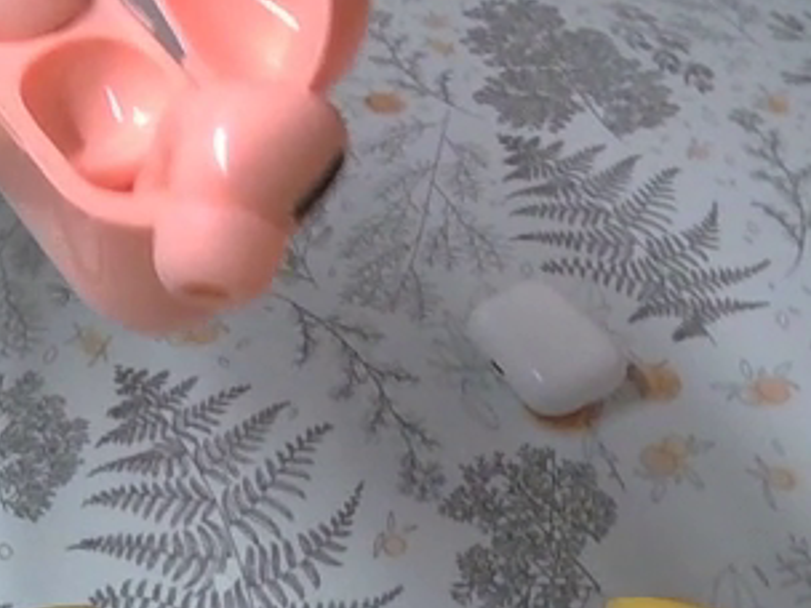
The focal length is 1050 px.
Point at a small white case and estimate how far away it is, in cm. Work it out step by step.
Position in the image: (550, 345)
Edge pixels: (494, 297), (598, 400)
Size in pixels = √((598 − 494)² + (400 − 297)²) = 146 px
Real size ≈ 5.7 cm
Distance from the camera = focal length × real size ÷ size in pixels = 1050 × 5.7 ÷ 146 = 41.0 cm
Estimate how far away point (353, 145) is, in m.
0.526
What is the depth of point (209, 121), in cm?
9.3
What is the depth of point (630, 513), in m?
0.358
